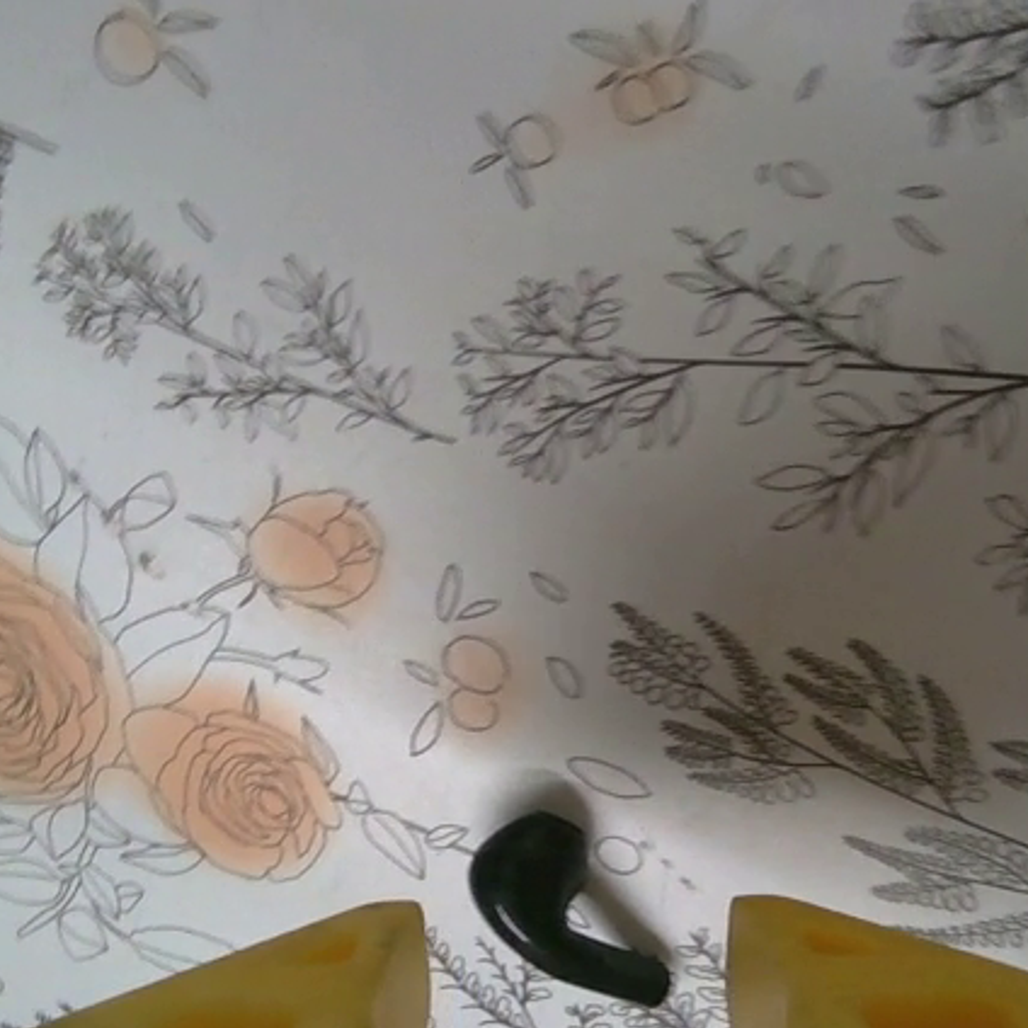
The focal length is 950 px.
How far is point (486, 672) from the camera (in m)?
0.125
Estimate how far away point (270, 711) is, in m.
0.133
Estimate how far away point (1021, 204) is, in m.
0.100
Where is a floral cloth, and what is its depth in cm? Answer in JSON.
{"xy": [878, 294], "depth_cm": 10.5}
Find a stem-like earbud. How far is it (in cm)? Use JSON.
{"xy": [556, 891], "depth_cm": 12.5}
